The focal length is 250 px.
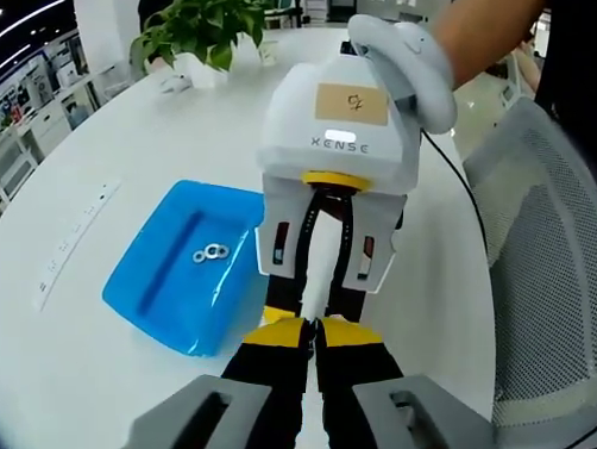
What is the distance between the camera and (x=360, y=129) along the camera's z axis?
76 mm

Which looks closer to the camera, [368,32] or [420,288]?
[368,32]

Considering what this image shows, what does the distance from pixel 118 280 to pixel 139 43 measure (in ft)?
2.02

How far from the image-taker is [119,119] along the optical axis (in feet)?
1.86

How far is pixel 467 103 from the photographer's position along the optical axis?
2.20 meters

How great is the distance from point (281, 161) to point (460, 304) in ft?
0.78

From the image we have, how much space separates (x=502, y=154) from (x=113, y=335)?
0.57 meters

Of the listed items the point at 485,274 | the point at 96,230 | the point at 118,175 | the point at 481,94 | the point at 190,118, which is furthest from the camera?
the point at 481,94

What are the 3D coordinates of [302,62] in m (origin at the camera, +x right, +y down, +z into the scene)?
(0.008, -0.532, 0.710)

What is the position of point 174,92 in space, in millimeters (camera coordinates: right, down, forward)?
(-395, -400, 636)

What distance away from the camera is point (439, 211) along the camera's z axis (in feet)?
0.94

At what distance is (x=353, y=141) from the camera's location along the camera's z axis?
0.08 meters

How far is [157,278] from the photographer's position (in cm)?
24.8

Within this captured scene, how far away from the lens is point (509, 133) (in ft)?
0.84

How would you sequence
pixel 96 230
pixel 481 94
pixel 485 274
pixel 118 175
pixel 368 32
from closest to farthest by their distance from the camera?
pixel 368 32
pixel 485 274
pixel 96 230
pixel 118 175
pixel 481 94

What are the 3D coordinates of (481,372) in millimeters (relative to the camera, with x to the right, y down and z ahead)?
(170, 147, 162)

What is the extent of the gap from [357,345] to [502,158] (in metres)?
0.38

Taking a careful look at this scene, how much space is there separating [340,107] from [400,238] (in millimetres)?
223

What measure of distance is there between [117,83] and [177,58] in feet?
7.00

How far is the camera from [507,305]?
0.21m

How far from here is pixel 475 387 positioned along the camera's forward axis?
0.15m

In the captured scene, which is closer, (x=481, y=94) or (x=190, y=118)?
(x=190, y=118)

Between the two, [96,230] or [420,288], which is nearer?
[420,288]
